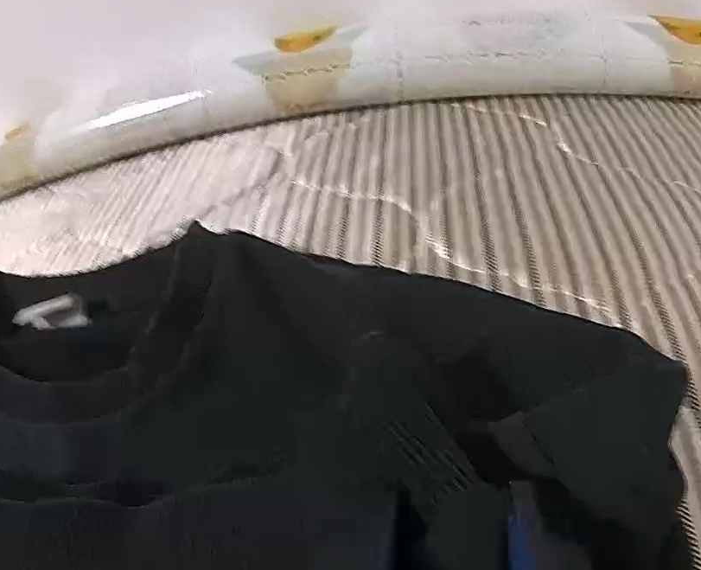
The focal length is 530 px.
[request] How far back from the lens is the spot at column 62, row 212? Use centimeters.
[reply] 33.9 cm
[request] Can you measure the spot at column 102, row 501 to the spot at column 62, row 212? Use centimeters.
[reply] 24.8 cm
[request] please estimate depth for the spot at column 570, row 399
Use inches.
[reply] 5.3 in
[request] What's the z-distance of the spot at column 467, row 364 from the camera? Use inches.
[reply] 6.5 in
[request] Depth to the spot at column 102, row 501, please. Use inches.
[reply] 6.3 in
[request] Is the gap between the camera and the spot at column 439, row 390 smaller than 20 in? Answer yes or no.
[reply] yes
